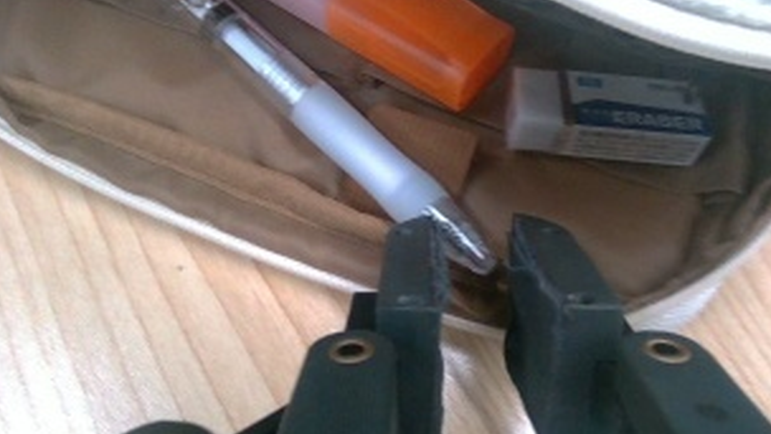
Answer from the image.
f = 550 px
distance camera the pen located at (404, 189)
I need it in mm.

103 millimeters

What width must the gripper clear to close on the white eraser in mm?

19 millimeters

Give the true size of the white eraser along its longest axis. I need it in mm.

46 millimeters

